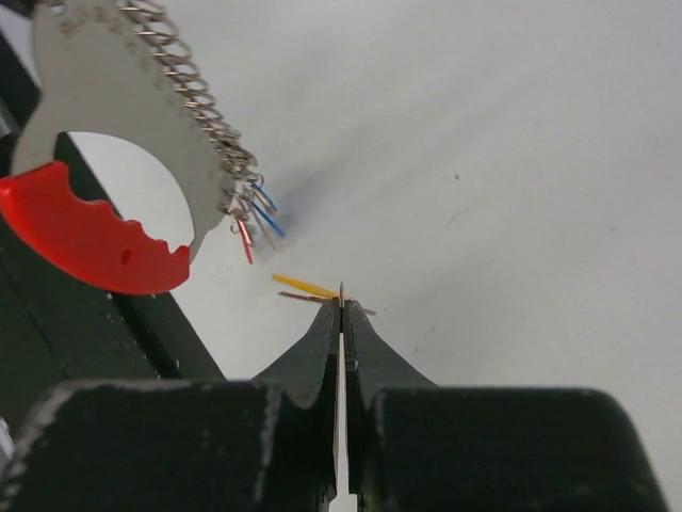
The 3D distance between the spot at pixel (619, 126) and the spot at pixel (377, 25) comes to 23 cm.
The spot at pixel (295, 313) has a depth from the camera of 34 cm.
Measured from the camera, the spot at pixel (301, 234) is 35 cm away.
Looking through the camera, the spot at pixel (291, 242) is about 35 cm away.
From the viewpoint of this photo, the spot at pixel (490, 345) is 33 cm away.
